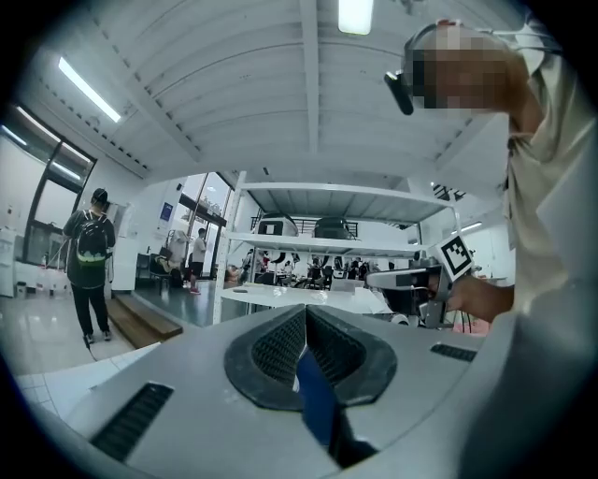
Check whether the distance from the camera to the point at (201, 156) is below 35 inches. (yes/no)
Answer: no
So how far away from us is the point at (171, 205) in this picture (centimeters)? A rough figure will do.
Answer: About 311 centimeters.
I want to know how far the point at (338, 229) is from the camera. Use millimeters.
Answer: Its depth is about 1203 millimeters.
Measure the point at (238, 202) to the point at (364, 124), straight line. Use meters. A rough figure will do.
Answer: Roughly 1.71 meters.
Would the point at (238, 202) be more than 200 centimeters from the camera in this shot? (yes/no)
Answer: no
